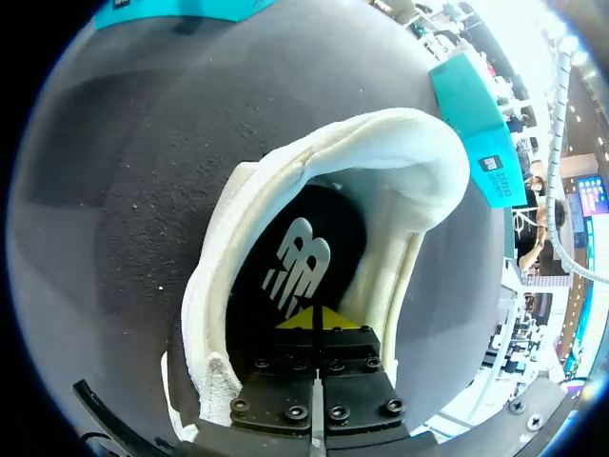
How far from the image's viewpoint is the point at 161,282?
107mm

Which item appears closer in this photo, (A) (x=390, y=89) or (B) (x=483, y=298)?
(A) (x=390, y=89)

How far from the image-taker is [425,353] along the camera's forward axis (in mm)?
247

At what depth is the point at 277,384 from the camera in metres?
0.054

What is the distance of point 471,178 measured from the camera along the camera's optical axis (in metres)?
0.366

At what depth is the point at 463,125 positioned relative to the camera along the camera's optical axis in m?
0.267

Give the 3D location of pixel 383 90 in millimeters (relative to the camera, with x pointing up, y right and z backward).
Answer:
(216, 99, -234)

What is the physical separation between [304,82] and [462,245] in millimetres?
371

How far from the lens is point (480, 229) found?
374 mm

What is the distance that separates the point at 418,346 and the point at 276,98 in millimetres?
356

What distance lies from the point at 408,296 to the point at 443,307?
116 mm

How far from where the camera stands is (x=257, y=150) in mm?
147

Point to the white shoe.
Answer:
(419, 162)

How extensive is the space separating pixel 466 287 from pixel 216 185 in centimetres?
45.1

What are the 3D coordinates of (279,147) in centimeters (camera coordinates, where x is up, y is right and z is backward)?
(7.4, -3.3, -15.6)

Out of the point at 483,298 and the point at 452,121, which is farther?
the point at 483,298

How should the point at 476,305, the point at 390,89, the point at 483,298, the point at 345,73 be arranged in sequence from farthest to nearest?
the point at 483,298
the point at 476,305
the point at 390,89
the point at 345,73

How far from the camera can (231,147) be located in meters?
0.137
